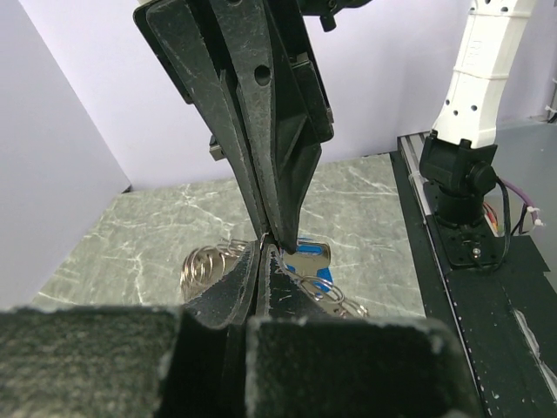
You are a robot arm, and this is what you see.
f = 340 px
### Does point x=99, y=101 lie beyond 2 metres of the camera? Write 1 for yes and 0 for no.
0

### Could you estimate how much farther point x=346, y=282 is from the camera than point x=473, y=38?
0.118 metres

### Point x=376, y=50 or point x=219, y=77, which one's closer?
Point x=219, y=77

### Would point x=432, y=222 be farther from the viewpoint than point x=358, y=50? Write 1 for yes and 0 for no.
0

### Straight-line distance, point x=346, y=282 to point x=432, y=222?
0.175 metres

### Say how far point x=99, y=101 is from point x=219, y=77.
0.789 metres

